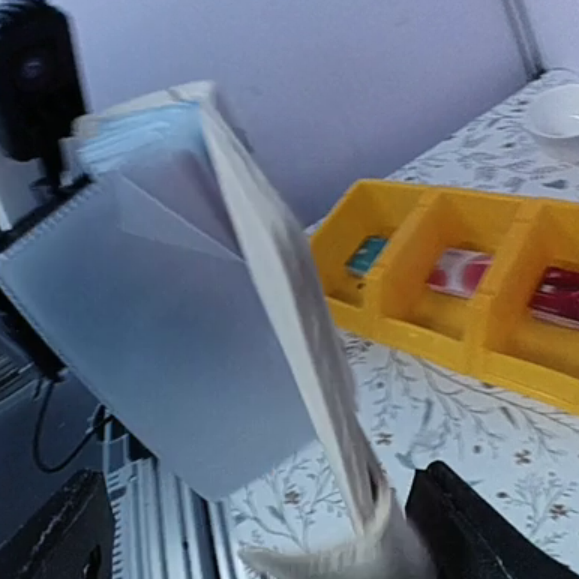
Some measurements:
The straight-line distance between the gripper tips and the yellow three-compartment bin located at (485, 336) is 36.2 centimetres.
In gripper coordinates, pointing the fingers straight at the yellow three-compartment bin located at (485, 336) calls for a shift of 19.6 centimetres right and 16.1 centimetres down.
